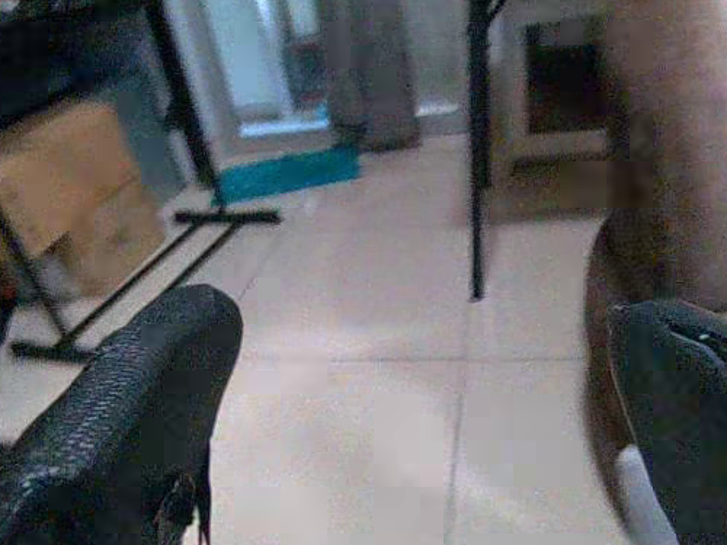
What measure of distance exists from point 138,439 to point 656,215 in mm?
566

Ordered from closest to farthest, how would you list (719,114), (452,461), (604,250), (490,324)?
1. (719,114)
2. (604,250)
3. (452,461)
4. (490,324)

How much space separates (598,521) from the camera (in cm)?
80.4

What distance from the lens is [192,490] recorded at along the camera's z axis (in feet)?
0.260

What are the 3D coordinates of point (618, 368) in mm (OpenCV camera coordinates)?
(43, 16, 99)

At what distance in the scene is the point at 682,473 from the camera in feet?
0.259

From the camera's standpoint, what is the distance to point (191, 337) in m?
0.079

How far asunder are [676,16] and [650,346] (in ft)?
1.885

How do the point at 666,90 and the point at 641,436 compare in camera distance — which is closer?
the point at 641,436

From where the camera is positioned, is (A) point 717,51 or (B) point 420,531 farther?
(B) point 420,531

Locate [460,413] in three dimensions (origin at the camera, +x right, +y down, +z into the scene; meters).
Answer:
(0.166, 0.241, 1.006)

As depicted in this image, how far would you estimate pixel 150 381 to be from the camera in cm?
6.8

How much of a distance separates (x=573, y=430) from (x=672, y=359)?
3.065 feet

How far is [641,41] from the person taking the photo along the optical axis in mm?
545

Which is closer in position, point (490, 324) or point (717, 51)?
point (717, 51)

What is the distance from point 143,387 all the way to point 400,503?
2.894 feet

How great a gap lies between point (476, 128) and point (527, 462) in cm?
57.3

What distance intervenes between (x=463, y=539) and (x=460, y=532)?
0.012m

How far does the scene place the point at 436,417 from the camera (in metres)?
1.005

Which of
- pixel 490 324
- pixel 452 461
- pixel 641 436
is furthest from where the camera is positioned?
pixel 490 324

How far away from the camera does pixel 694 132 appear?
1.651 ft

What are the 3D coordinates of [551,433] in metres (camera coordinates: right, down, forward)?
(0.303, 0.259, 0.938)

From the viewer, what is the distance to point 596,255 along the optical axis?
0.778m
